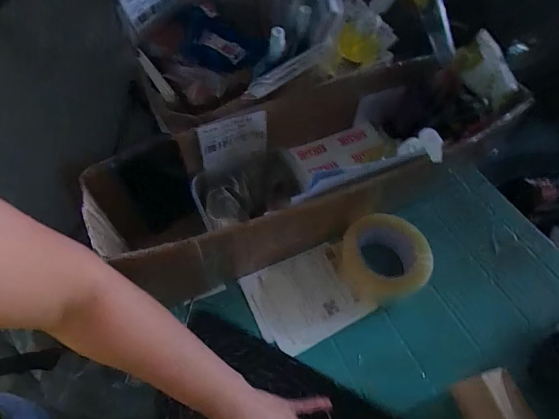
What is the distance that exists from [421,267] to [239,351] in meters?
0.262

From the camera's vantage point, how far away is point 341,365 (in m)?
0.443

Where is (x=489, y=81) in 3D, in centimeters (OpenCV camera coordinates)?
(33.1, -20.3, 54.3)

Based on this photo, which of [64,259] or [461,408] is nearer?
[64,259]

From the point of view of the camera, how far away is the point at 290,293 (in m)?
0.492

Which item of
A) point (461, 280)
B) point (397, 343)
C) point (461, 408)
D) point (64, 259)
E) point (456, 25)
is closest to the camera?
point (64, 259)

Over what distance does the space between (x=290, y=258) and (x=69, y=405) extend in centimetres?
48.4

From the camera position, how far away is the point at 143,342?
319mm

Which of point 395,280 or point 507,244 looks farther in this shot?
point 507,244

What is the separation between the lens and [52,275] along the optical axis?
27.7 cm

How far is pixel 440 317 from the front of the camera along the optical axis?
486 mm

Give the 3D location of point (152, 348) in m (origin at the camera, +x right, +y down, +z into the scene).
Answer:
(-0.119, 0.130, 0.322)

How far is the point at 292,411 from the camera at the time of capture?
0.396m

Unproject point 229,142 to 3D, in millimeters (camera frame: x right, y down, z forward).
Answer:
(-70, -95, 490)

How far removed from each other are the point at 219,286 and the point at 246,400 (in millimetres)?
171

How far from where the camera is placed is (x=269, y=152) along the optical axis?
1.699 ft

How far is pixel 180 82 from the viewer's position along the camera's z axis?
0.455 metres

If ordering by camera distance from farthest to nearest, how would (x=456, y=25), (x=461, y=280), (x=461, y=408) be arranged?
(x=456, y=25) → (x=461, y=280) → (x=461, y=408)

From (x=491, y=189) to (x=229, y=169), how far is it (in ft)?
1.409

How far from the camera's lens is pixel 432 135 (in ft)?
1.438

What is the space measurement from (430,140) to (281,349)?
1.089 feet

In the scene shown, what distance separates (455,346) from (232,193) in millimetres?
372

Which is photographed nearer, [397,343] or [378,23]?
[397,343]
